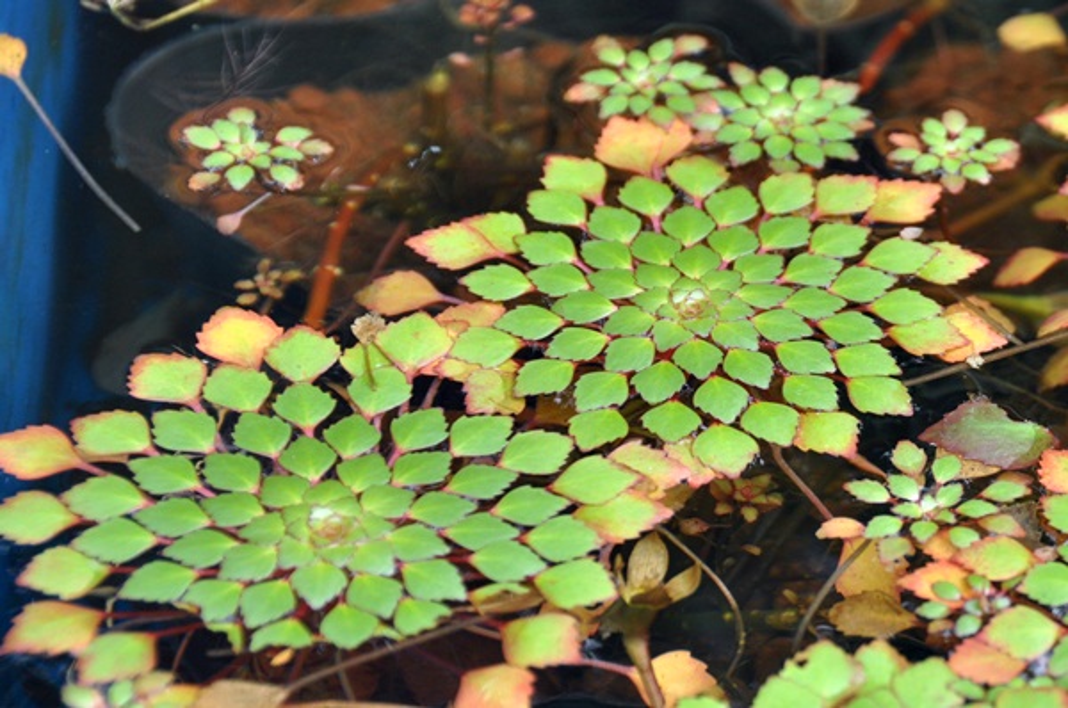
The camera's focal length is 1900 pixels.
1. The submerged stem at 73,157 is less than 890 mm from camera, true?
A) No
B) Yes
B
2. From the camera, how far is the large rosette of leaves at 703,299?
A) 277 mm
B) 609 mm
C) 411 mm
C
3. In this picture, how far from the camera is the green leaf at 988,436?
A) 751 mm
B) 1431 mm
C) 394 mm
C
